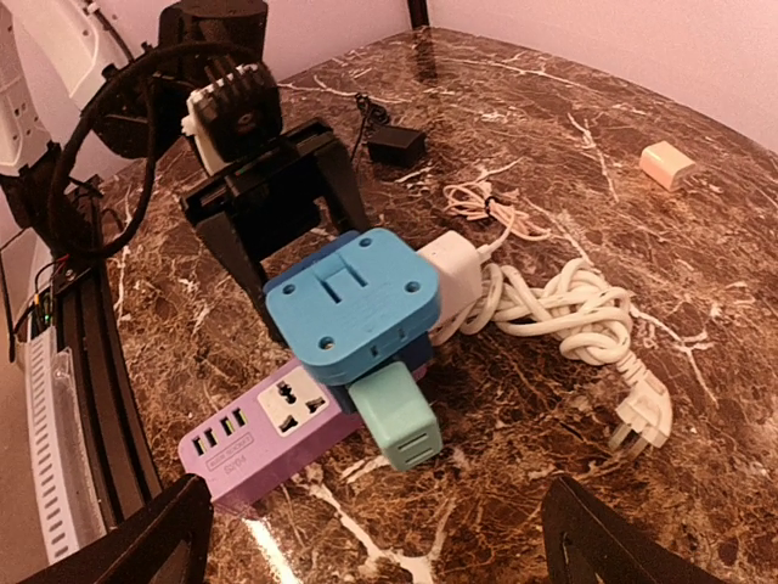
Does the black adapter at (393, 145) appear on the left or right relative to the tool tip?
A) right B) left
A
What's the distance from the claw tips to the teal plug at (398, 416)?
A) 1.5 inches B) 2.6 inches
B
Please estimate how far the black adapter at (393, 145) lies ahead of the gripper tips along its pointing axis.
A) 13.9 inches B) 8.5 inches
A
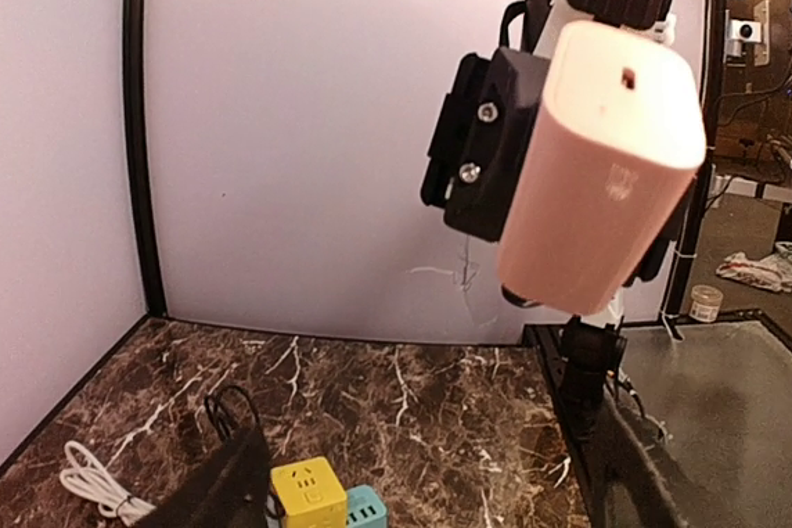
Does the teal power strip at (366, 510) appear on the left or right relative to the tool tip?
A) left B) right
A
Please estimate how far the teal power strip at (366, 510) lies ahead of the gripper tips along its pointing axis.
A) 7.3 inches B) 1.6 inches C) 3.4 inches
A
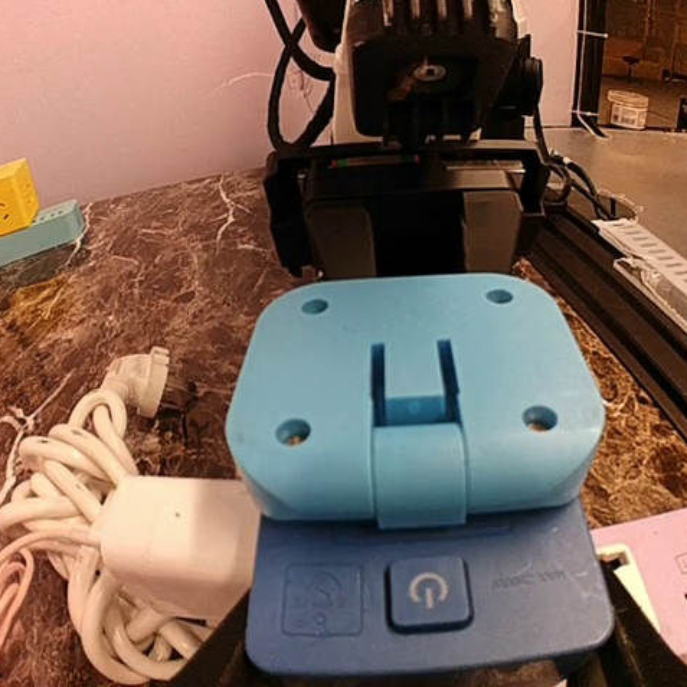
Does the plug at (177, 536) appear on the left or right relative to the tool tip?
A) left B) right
A
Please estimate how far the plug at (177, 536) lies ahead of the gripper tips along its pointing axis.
0.3 inches
